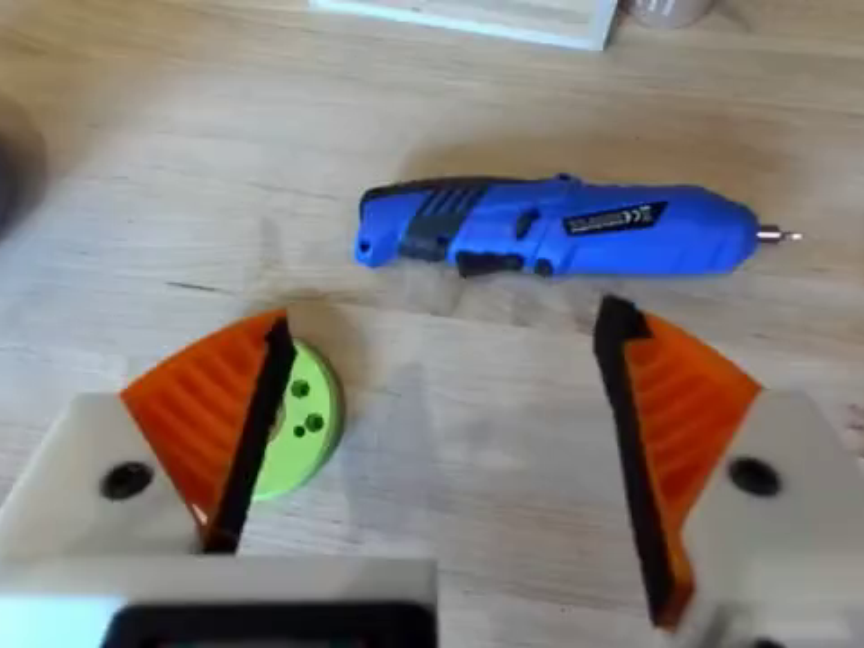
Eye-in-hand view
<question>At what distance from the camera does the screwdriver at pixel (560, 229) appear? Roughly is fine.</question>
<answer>326 mm</answer>
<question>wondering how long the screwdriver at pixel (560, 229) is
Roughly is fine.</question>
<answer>200 mm</answer>
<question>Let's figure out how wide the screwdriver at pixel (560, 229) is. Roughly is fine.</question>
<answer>50 mm</answer>
